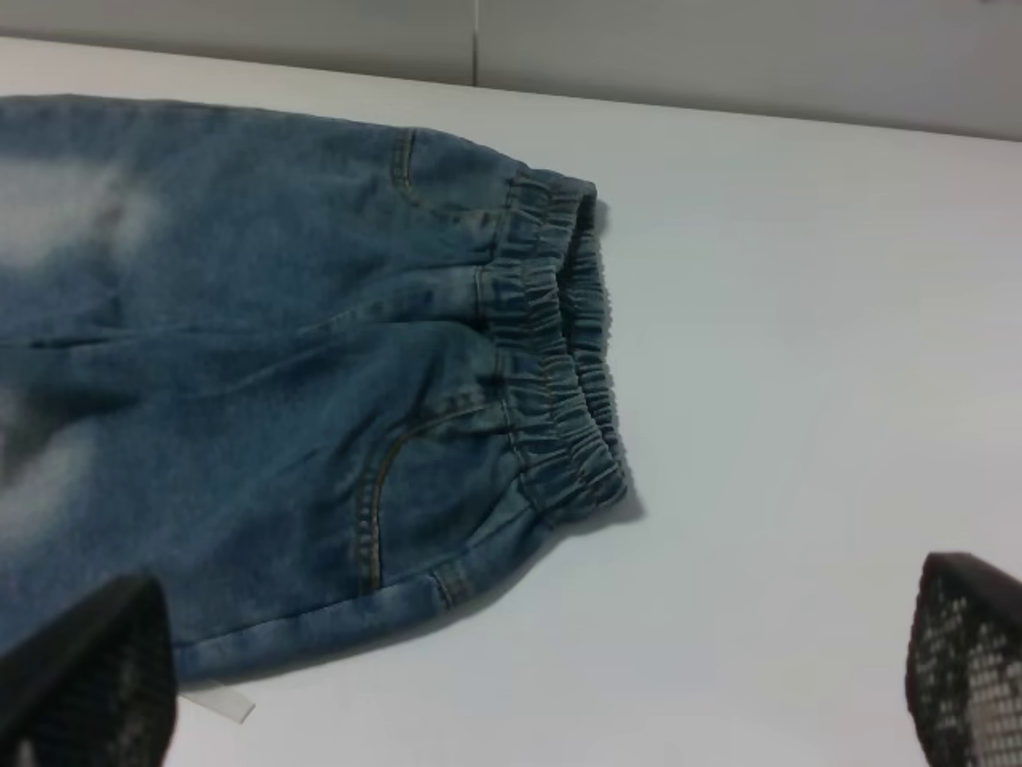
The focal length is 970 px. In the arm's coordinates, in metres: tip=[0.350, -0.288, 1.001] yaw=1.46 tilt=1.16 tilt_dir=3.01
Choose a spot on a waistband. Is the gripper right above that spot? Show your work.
Waistband: at (551, 385)
Going straight down, the gripper lands: below the picture
Gap right in the picture: about 0.038 m
Gap up in the picture: about 0.264 m
Picture right, in the arm's axes = (cos(yaw), sin(yaw)) = (cos(1.46), sin(1.46)) = (0.111, 0.994)
Picture up, in the arm's axes = (-sin(yaw), cos(yaw)) = (-0.994, 0.111)
Move = gap right * picture right + gap up * picture up = 0.038 * (0.111, 0.994) + 0.264 * (-0.994, 0.111) = (-0.258, 0.067) m
Target = tip + move = (0.350, -0.288) + (-0.258, 0.067) = (0.092, -0.221) m
Length of the move = sqrt((-0.258)^2 + 0.067^2) = 0.267 m
Lined up (within 0.02 m)? 0.267 >= 0.02, so no
